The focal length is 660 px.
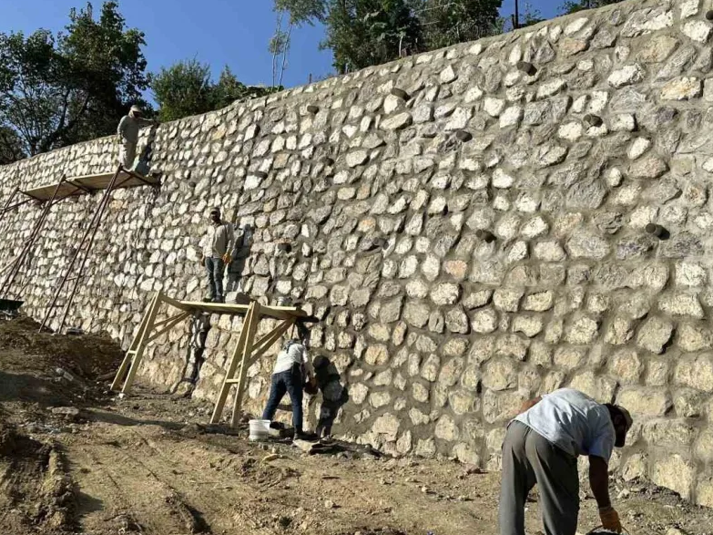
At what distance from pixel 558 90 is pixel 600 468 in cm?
369

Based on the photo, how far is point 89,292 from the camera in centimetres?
1153

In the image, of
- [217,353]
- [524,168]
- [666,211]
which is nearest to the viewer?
[666,211]

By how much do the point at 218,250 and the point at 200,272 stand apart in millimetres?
829

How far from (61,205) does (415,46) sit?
404 inches

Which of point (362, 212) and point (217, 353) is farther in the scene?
point (217, 353)

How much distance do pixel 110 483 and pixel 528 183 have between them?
161 inches

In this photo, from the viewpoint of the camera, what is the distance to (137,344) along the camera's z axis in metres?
8.68

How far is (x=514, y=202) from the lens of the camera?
5827 millimetres

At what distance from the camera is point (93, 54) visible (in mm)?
25698

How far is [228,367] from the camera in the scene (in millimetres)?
7992

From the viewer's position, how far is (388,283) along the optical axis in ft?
21.6

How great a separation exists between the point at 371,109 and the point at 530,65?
1960 millimetres

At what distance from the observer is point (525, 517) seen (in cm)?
417

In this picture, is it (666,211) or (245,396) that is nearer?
(666,211)

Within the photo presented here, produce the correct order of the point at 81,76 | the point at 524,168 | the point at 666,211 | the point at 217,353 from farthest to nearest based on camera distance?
the point at 81,76
the point at 217,353
the point at 524,168
the point at 666,211

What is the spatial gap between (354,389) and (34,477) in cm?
304

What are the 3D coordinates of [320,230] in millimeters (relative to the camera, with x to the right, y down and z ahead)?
(-409, -428, 7509)

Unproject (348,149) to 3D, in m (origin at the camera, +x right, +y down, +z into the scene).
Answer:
(-0.10, -1.36, 7.56)

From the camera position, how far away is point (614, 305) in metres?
4.96

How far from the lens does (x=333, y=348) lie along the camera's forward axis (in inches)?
270

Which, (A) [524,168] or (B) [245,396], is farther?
(B) [245,396]

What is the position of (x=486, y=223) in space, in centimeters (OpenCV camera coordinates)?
(117, -40, 598)
